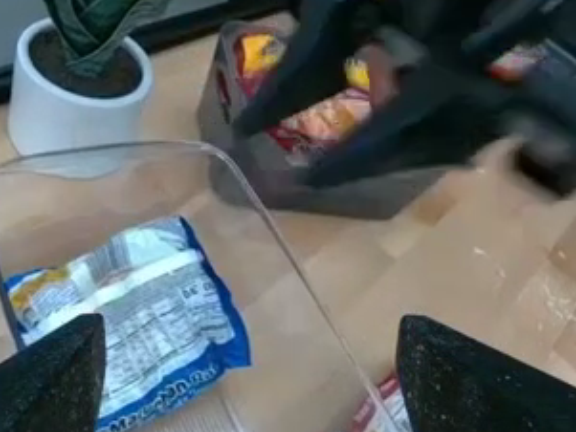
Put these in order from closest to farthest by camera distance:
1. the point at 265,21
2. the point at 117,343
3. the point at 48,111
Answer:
the point at 117,343
the point at 48,111
the point at 265,21

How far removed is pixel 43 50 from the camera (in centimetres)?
41.0

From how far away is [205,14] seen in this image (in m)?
0.631

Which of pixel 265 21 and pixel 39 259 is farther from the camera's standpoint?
pixel 265 21

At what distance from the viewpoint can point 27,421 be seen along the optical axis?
0.066 metres

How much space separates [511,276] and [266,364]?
28.6 cm

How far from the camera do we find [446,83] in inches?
10.75

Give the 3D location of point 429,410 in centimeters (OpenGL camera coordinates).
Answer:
(2.1, -2.9, -9.7)

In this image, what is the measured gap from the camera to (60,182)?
0.431 meters

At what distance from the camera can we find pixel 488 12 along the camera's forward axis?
10.59 inches

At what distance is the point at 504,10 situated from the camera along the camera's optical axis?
0.855 feet

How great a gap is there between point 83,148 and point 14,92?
0.084 metres

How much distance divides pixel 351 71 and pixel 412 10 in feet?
0.142

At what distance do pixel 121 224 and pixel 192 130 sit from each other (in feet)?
0.432

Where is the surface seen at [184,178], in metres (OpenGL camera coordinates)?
(-0.084, 0.030, -0.491)

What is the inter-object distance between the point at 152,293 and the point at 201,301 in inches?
1.24

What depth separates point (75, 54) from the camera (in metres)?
0.393

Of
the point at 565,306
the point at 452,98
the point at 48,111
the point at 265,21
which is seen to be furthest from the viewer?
the point at 265,21

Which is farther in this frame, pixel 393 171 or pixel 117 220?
pixel 117 220

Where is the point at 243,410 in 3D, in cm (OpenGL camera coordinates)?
(-2.9, -12.3, -39.1)

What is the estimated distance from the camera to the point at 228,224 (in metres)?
0.483

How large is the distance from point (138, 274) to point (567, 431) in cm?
32.3

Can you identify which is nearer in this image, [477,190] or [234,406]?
[234,406]
